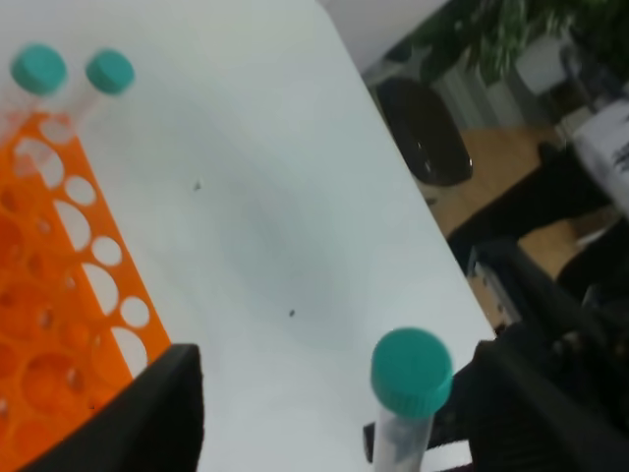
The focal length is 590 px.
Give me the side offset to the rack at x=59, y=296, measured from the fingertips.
Best guess: 13.8cm left.
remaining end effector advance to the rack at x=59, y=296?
I'd say 17.5cm.
